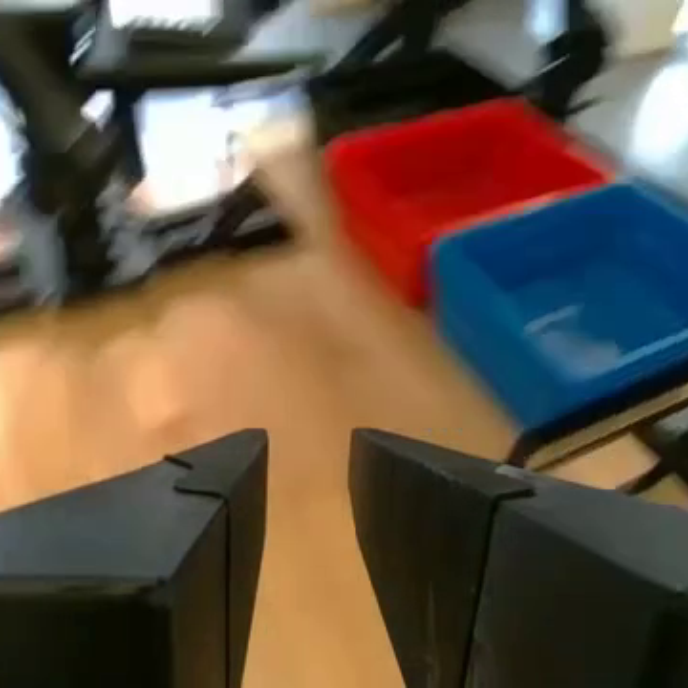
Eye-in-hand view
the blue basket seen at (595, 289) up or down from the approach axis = Down
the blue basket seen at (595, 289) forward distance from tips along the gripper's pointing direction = 31.2 centimetres
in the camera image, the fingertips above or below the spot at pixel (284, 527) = Above
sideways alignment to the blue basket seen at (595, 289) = Right: 22.1 centimetres
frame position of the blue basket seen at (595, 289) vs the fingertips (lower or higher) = Higher
